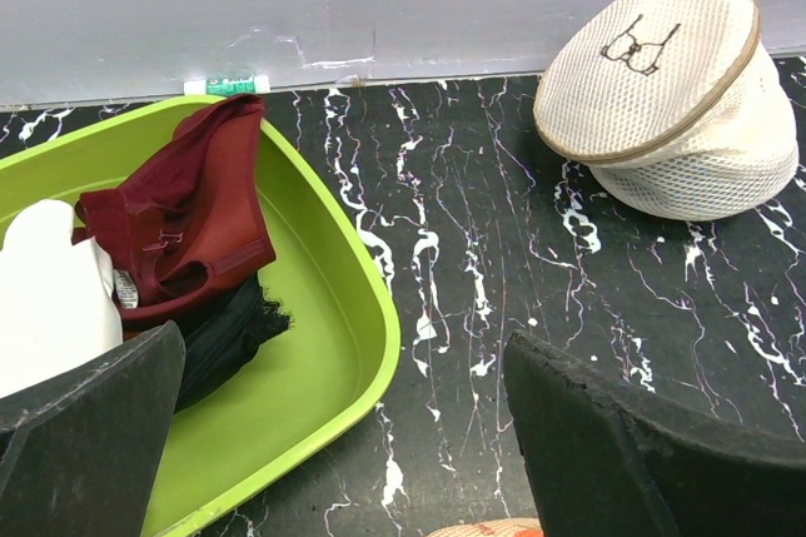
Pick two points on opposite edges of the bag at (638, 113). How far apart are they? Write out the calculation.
Real span: about 17.3 cm
Edges: (548, 144), (775, 67)
Span in the image = sqrt((775 - 548)^2 + (144 - 67)^2) = 240 px
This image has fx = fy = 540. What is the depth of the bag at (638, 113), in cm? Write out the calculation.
Depth = focal length * real span / span in the image = 540 * 17.3 / 240 = 38.9 cm
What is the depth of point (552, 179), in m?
0.462
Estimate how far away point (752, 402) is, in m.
0.369
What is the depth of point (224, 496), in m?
0.268
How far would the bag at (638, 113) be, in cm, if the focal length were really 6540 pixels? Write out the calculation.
Depth = focal length * real span / span in the image = 6540 * 17.3 / 240 = 471.4 cm
